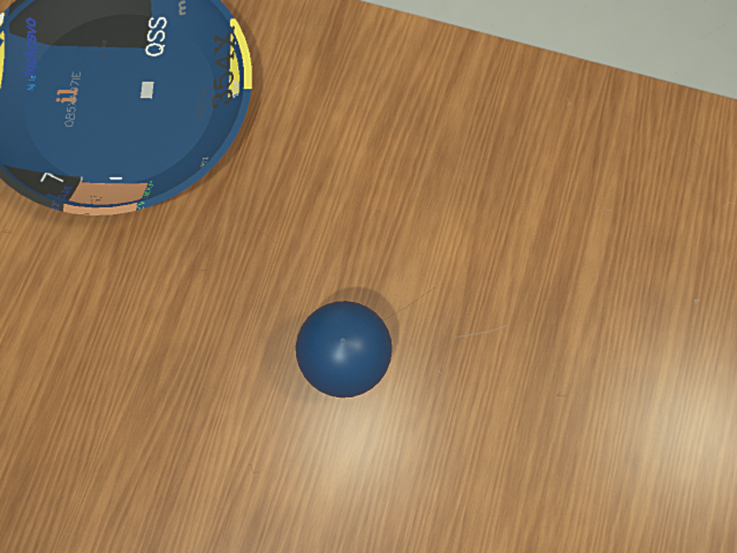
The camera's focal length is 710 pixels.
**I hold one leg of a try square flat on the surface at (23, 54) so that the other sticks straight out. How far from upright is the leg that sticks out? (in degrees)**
approximately 34 degrees

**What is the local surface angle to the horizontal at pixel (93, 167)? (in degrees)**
approximately 0 degrees

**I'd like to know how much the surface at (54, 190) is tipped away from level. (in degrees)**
approximately 40 degrees

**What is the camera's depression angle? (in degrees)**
approximately 75 degrees

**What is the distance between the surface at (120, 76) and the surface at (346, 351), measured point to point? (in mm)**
approximately 195 mm

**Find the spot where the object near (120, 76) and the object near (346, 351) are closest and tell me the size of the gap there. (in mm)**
approximately 86 mm

